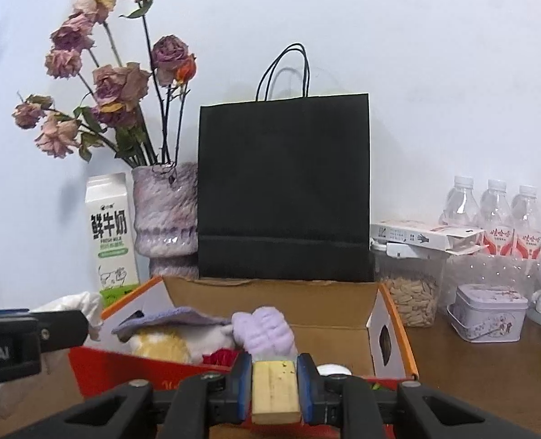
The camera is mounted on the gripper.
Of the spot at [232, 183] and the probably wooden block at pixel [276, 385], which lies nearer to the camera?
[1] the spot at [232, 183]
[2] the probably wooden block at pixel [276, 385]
2
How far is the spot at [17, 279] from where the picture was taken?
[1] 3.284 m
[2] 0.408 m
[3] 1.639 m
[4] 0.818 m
4
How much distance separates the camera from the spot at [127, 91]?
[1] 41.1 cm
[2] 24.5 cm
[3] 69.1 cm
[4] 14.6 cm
1
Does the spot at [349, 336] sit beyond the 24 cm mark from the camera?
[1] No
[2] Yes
2
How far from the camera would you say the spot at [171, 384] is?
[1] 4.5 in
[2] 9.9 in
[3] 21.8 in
2
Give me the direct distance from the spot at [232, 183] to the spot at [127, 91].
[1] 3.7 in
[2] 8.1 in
2
